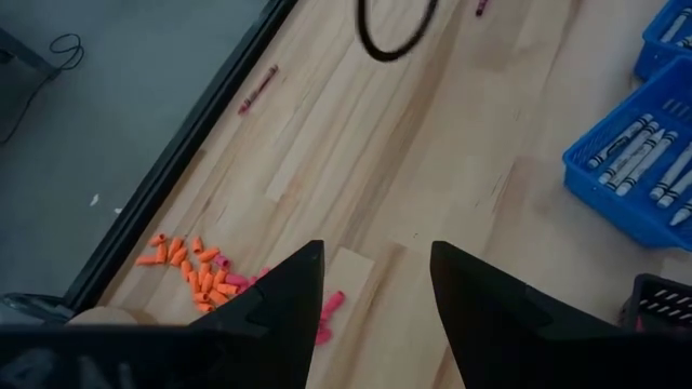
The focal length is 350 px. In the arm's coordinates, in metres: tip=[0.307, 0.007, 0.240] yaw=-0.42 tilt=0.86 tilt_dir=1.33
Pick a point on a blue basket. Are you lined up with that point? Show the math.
Blue basket: pixel (630, 211)
Spot straight below the gripper: (415, 340)
Error right in the image ≈ 0.183 m
Error up in the image ≈ 0.087 m
Image right, in the arm's axes = (cos(yaw), sin(yaw)) = (cos(-0.42), sin(-0.42)) = (0.913, -0.408)
Image up, in the arm's axes = (-sin(yaw), cos(yaw)) = (0.408, 0.913)
Move = error right × image right + error up × image up = 0.183 × (0.913, -0.408) + 0.087 × (0.408, 0.913) = (0.203, 0.005) m
Goal = tip + move = (0.307, 0.007) + (0.203, 0.005) = (0.510, 0.012) m
Length of the move = √(0.203² + 0.005²) = 0.203 m
Lined up (within 0.02 m)? 0.203 ≥ 0.02, so no
